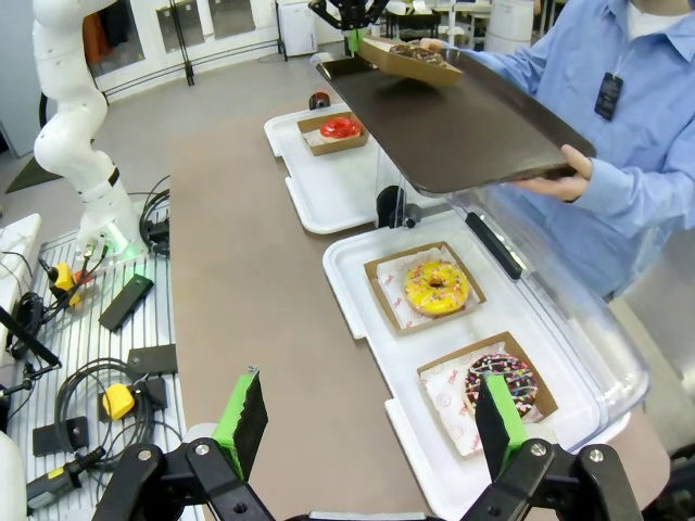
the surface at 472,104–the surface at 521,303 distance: 30.9cm
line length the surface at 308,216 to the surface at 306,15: 385.9cm
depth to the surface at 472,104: 53.0cm
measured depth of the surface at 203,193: 79.0cm
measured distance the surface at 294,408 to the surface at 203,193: 51.9cm
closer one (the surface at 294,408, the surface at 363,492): the surface at 363,492
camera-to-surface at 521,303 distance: 55.9cm
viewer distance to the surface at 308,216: 68.0cm
